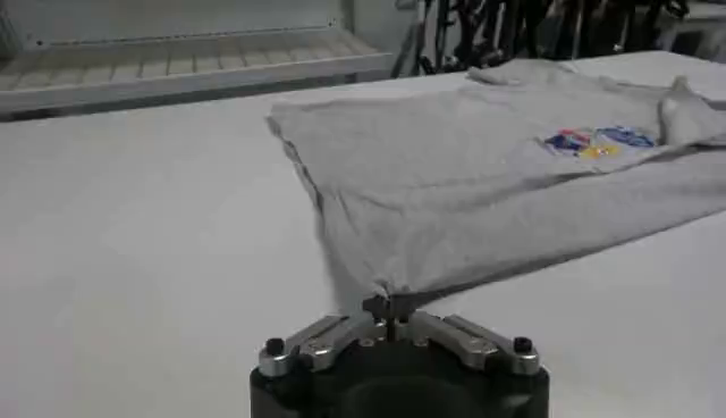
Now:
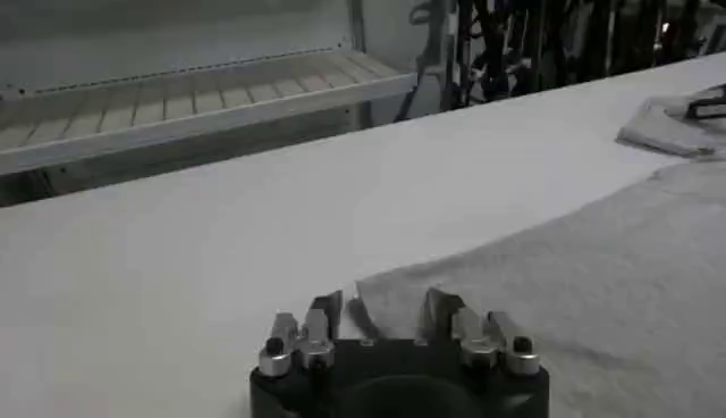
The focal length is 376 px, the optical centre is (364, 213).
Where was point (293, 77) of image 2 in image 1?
[284, 48]
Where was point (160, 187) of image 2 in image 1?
[164, 113]
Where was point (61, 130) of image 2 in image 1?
[76, 77]
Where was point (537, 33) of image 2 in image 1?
[510, 26]
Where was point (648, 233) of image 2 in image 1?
[505, 156]
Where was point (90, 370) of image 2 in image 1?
[117, 201]
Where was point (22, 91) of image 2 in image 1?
[39, 43]
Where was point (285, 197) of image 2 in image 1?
[258, 123]
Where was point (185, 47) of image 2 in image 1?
[189, 14]
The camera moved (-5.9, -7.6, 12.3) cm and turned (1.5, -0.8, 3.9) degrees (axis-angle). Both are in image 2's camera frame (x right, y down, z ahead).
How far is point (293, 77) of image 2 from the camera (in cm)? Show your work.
In image 1: (284, 48)
Lens distortion: small
With the camera's turn undone = (284, 48) rotated by (-1.5, 0.8, -3.9) degrees = (280, 66)
Shift in x = 280 − 293 = -13 px
Pixels from centre = 280 − 364 = -84 px
Depth = (focal length × move right − pixels from centre × move ahead) / shift = (376 × (-5.9) − (-84) × 12.3) / (-13) = (-2218.4 − (-1033.2)) / (-13) = -1185.2 / (-13) = 91.2 cm
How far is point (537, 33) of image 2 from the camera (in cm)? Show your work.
In image 1: (510, 26)
Lens distortion: small
With the camera's turn undone = (510, 26) rotated by (-1.5, 0.8, -3.9) degrees = (501, 28)
Shift in x = 501 − 537 = -36 px
Pixels from centre = 501 − 364 = 137 px
Depth = (focal length × move right − pixels from centre × move ahead) / shift = (376 × (-5.9) − 137 × 12.3) / (-36) = (-2218.4 − 1685.1) / (-36) = -3903.5 / (-36) = 108.4 cm
